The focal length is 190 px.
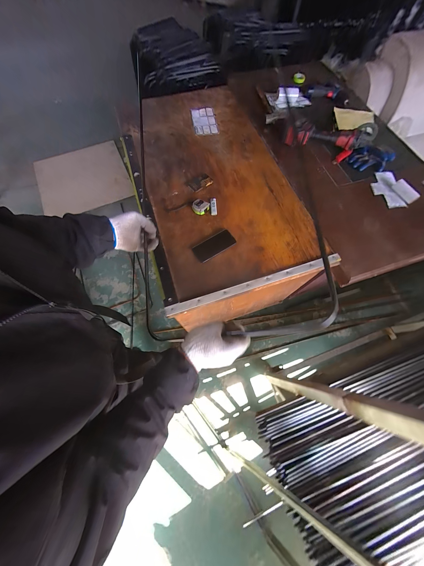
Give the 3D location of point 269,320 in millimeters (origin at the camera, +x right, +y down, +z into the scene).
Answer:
(410, 272, 1399)

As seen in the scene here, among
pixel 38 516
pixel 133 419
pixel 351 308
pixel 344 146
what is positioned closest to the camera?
pixel 38 516

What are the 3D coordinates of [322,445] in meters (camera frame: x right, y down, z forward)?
(0.376, 0.554, 0.664)

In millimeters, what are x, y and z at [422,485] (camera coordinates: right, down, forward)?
(671, 645, 620)

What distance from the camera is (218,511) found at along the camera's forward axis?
3.355 ft

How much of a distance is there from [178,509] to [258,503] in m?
0.42

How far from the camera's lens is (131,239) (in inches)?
20.99

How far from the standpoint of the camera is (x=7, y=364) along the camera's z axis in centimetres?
16.4

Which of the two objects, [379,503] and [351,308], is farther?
[351,308]

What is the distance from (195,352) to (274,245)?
50.8 cm

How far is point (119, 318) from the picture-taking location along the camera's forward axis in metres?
0.47

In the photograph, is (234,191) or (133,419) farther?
(234,191)

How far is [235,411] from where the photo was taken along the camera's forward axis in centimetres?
119.8

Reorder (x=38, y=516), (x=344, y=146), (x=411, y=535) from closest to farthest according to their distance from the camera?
1. (x=38, y=516)
2. (x=411, y=535)
3. (x=344, y=146)

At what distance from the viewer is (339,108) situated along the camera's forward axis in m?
1.10

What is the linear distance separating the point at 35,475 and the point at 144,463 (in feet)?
0.62

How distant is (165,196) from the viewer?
0.81 meters

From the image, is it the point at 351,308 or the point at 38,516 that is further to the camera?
the point at 351,308

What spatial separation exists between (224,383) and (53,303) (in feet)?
3.99

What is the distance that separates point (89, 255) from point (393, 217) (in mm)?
1099

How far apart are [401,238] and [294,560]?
1.46 m

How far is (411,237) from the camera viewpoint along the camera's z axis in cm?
75.3

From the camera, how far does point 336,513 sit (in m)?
0.59
